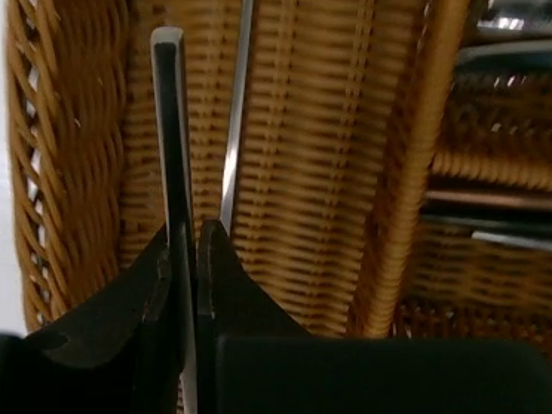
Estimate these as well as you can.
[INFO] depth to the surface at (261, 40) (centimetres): 22
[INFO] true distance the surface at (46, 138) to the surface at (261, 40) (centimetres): 9
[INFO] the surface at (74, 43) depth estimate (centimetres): 18
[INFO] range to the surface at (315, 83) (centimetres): 22
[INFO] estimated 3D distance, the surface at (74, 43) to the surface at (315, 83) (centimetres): 9
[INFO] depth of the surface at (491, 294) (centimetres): 26
